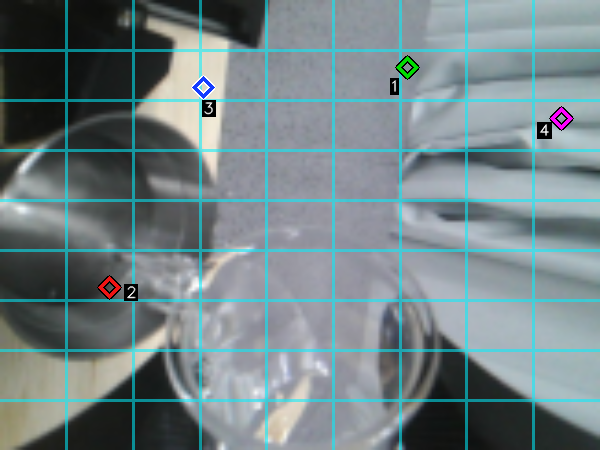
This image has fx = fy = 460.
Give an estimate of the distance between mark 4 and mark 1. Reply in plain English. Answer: I'd say 163 mm.
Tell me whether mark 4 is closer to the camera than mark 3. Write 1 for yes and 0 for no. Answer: 0
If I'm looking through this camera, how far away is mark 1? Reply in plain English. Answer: I'd say 507 mm.
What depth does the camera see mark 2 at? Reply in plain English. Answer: Estimated at 105 mm.
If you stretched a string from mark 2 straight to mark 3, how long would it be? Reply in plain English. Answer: About 177 mm.
